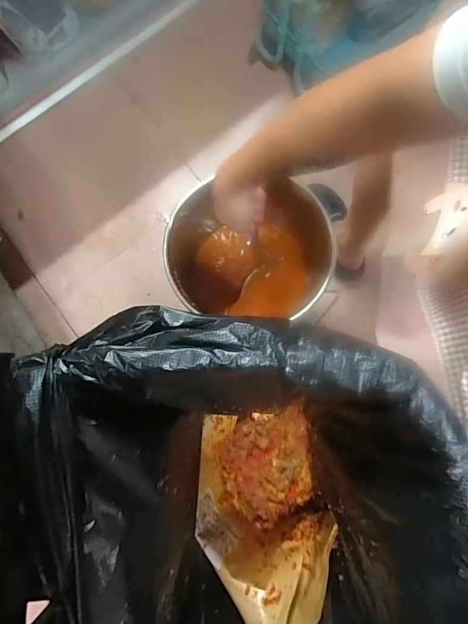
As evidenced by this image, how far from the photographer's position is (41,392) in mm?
282

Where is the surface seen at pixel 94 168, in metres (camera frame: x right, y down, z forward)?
(-0.397, -0.424, 1.007)

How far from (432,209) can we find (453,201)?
0.091 feet

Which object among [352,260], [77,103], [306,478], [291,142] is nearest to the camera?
[291,142]

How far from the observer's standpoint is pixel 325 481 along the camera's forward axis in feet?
1.778

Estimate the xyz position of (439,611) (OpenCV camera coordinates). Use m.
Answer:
(0.154, 0.218, 0.284)

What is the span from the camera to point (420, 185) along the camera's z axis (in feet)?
1.598

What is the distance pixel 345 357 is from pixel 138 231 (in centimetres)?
78.6

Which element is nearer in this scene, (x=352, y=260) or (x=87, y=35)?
(x=352, y=260)

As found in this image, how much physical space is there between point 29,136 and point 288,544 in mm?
1091

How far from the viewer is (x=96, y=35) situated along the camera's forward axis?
0.972 m

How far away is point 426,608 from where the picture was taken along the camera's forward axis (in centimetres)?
29.3

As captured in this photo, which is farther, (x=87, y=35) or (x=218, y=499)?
(x=87, y=35)

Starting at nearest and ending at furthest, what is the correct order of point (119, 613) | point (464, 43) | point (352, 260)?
point (464, 43) → point (119, 613) → point (352, 260)

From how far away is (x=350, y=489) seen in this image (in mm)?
416

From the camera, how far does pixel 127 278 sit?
93.8cm

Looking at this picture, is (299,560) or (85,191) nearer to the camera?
(299,560)

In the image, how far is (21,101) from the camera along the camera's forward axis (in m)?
1.012

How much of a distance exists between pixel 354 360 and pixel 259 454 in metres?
0.455

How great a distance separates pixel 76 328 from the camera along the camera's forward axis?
3.154ft

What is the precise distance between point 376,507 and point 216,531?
0.346 meters

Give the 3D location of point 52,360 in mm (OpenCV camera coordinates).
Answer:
(-140, 34, 292)

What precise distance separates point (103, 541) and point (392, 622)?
0.258m
